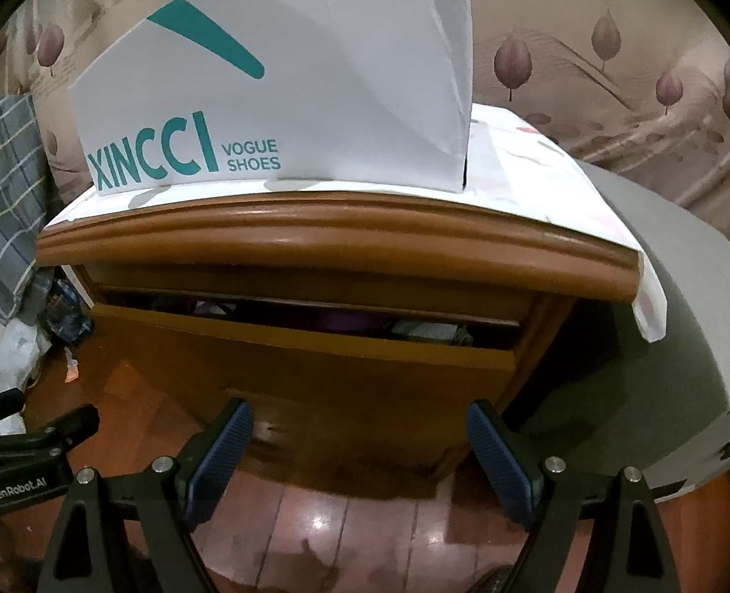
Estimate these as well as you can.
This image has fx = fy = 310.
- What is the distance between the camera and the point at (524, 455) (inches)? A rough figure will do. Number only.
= 3
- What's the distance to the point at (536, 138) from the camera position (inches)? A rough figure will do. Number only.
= 9
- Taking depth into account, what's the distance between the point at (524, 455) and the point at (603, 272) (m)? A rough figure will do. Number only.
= 0.09
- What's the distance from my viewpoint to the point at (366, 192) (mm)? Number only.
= 118
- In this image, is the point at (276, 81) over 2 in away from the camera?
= Yep.
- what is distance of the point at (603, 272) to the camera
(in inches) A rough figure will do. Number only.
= 4
